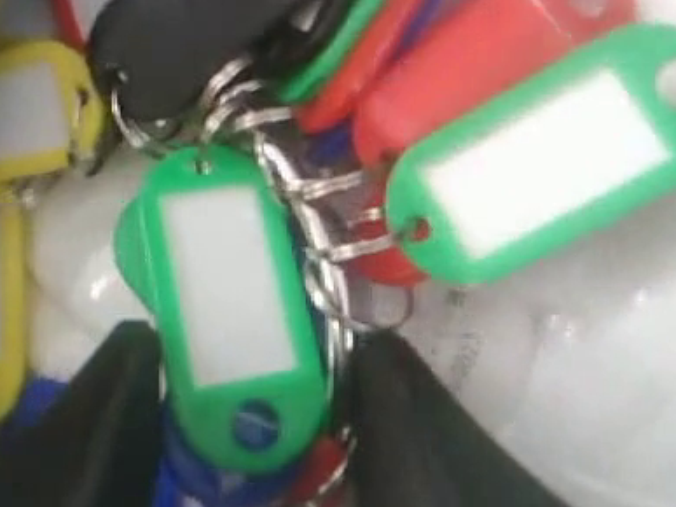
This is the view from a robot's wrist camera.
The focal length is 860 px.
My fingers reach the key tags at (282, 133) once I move 0.4 centimetres right, 3.0 centimetres up and 2.5 centimetres forward.
